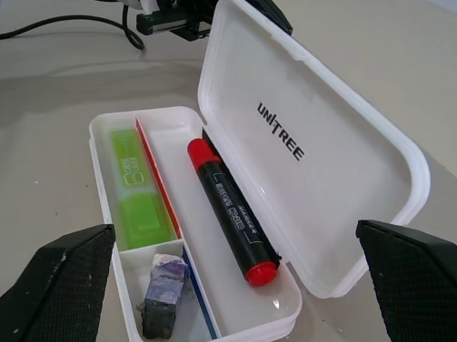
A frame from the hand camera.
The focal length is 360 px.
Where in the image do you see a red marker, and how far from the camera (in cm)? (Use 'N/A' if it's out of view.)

x=230, y=210, 21.9 centimeters

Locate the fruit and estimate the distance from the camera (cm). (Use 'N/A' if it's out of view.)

N/A

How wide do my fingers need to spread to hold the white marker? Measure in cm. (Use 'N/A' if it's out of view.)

N/A

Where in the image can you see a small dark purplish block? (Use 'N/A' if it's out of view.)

x=163, y=293

